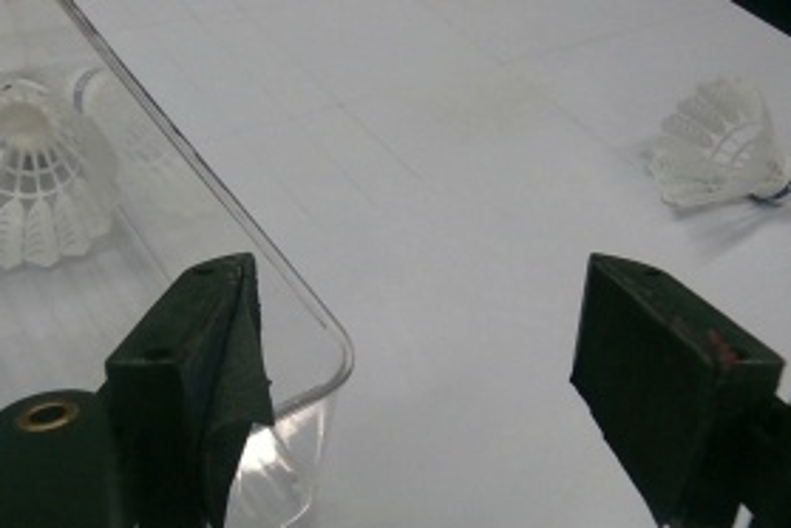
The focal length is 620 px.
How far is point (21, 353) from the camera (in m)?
0.194
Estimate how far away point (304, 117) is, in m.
0.302
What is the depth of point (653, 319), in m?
0.089
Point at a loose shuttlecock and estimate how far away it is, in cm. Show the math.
Position in the image: (727, 146)
Edges: (684, 99), (741, 201)
Size in pixels = sqrt((741 - 684)^2 + (201 - 99)^2) = 117 px
Real size ≈ 6.1 cm
Depth = focal length * real size / size in pixels = 620 * 6.1 / 117 = 32.3 cm
